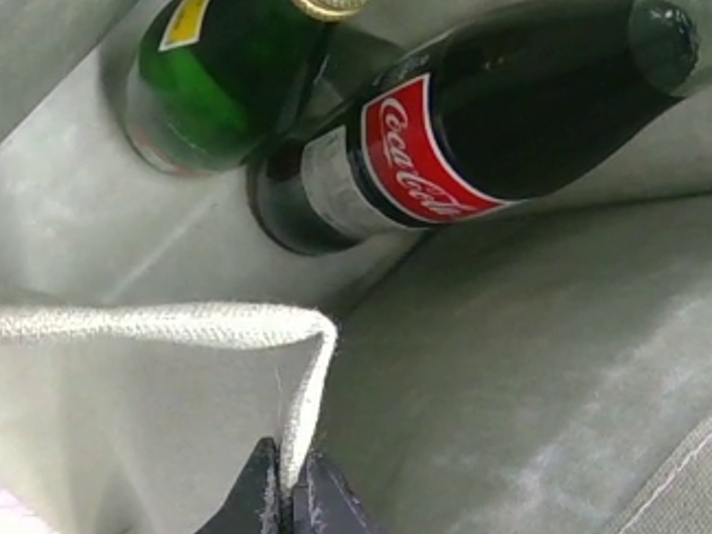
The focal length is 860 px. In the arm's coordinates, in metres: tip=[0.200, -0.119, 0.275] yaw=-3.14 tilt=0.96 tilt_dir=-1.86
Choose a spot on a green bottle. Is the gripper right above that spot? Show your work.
Green bottle: at (231, 60)
Where the gripper would land: (73, 415)
Error right in the picture: about 0.032 m
Error up in the picture: about 0.123 m
Picture right, in the arm's axes = (cos(yaw), sin(yaw)) = (cos(-3.14), sin(-3.14)) = (-1.000, -0.002)
Picture up, in the arm's axes = (-sin(yaw), cos(yaw)) = (0.002, -1.000)
Move = error right * picture right + error up * picture up = 0.032 * (-1.000, -0.002) + 0.123 * (0.002, -1.000) = (-0.032, -0.123) m
Target = tip + move = (0.200, -0.119) + (-0.032, -0.123) = (0.168, -0.242) m
Length of the move = sqrt((-0.032)^2 + (-0.123)^2) = 0.127 m
Lined up (within 0.02 m)? 0.127 >= 0.02, so no
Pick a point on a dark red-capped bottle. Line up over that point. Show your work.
Dark red-capped bottle: at (533, 93)
Where the gripper would land: (73, 415)
Error right in the picture: about 0.091 m
Error up in the picture: about 0.093 m
Picture right, in the arm's axes = (cos(yaw), sin(yaw)) = (cos(-3.14), sin(-3.14)) = (-1.000, -0.002)
Picture up, in the arm's axes = (-sin(yaw), cos(yaw)) = (0.002, -1.000)
Move = error right * picture right + error up * picture up = 0.091 * (-1.000, -0.002) + 0.093 * (0.002, -1.000) = (-0.091, -0.093) m
Target = tip + move = (0.200, -0.119) + (-0.091, -0.093) = (0.109, -0.212) m
Length of the move = sqrt((-0.091)^2 + (-0.093)^2) = 0.130 m
Lined up before moving (within 0.02 m)? 0.130 >= 0.02, so no
